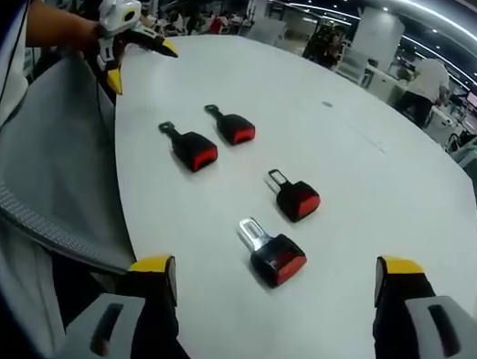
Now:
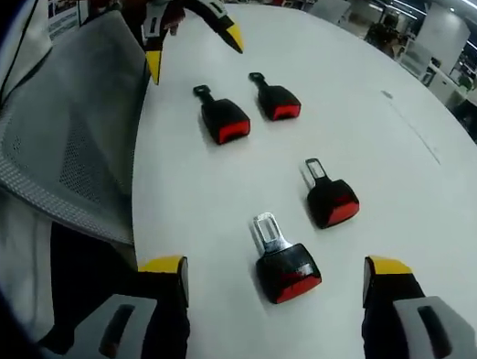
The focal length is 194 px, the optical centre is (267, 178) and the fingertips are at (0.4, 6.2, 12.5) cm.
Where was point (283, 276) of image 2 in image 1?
[275, 263]
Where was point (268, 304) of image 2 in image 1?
[268, 288]
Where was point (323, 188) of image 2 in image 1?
[287, 190]
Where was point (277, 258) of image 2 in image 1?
[266, 250]
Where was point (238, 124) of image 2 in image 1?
[207, 151]
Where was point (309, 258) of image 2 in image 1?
[292, 244]
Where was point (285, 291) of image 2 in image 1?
[280, 275]
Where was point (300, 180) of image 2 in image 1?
[266, 189]
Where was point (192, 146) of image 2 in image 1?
[170, 175]
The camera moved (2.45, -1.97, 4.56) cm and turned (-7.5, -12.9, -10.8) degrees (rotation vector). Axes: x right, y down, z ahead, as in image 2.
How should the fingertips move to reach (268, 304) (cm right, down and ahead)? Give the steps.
In image 1: (268, 288)
Lens distortion: too large to triangulate
Depth ≈ 15.9 cm
Right of the camera ≈ 0.1 cm
Down from the camera ≈ 12.2 cm
Offset = (right, down, depth) - fingertips = (0.1, 12.2, 15.9) - (0.4, 6.2, 12.5) = (-0.3, 6.0, 3.4) cm
Between the fingers? no
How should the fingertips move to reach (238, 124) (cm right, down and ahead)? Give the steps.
In image 1: (207, 151)
Lens distortion: too large to triangulate
Depth ≈ 24.5 cm
Right of the camera ≈ -3.7 cm
Down from the camera ≈ -7.1 cm
Offset = (right, down, depth) - fingertips = (-3.7, -7.1, 24.5) - (0.4, 6.2, 12.5) = (-4.1, -13.3, 12.0) cm
Between the fingers? no
